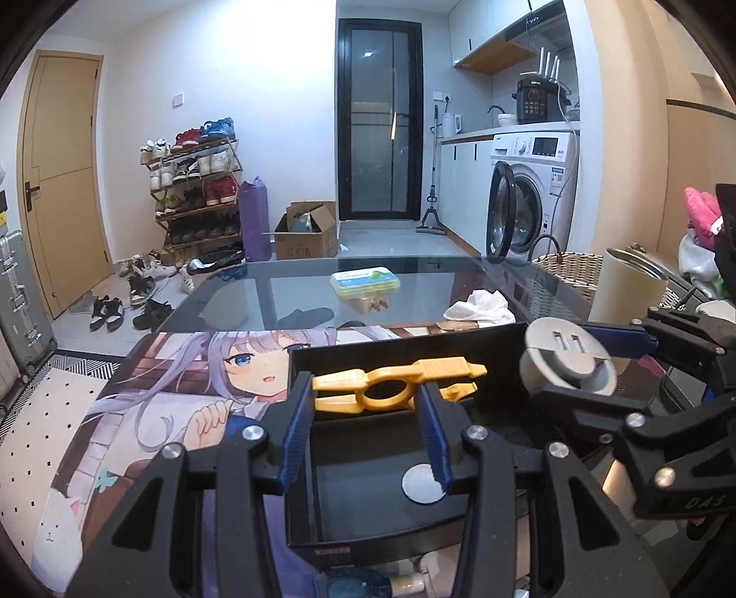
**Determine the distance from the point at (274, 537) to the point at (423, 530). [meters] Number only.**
0.106

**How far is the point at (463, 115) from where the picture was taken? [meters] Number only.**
2.094

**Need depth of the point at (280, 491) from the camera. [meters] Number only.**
0.064

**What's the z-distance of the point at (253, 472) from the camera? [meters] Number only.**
0.062

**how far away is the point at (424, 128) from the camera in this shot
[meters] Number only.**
2.197

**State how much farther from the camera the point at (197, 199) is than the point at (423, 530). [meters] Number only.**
1.500

